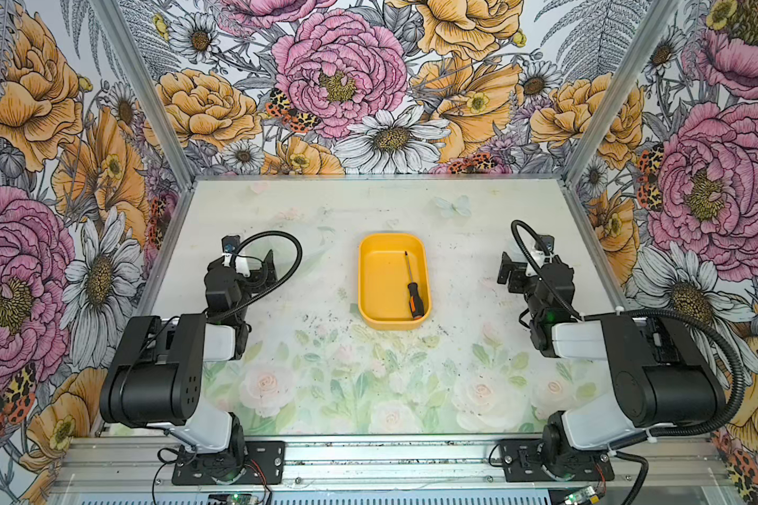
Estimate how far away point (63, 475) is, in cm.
75.6
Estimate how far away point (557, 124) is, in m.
1.143
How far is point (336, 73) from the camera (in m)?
1.015
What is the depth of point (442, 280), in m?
1.015
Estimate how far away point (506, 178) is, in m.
1.282
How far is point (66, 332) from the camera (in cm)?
76.8
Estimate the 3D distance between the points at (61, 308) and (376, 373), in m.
0.626
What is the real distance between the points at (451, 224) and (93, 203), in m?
0.864
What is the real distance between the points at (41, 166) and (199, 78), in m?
0.434
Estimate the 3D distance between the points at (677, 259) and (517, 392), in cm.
44.9
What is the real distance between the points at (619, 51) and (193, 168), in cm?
121.2
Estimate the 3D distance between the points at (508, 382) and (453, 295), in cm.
22.3
